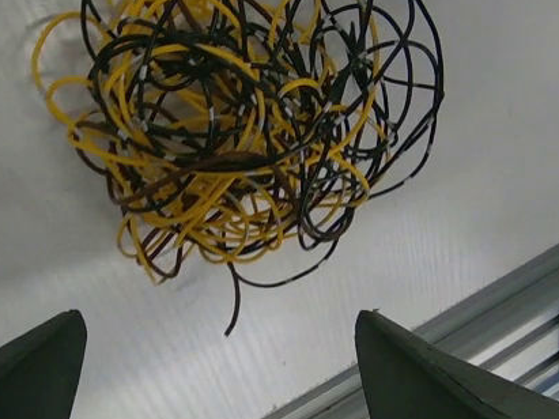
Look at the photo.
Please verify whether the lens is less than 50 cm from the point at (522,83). Yes
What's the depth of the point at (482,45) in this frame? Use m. 0.244 m
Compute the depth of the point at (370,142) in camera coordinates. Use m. 0.227 m
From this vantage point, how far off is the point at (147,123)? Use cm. 14.8 cm
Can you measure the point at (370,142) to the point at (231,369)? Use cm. 11.1 cm
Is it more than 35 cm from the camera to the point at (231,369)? No
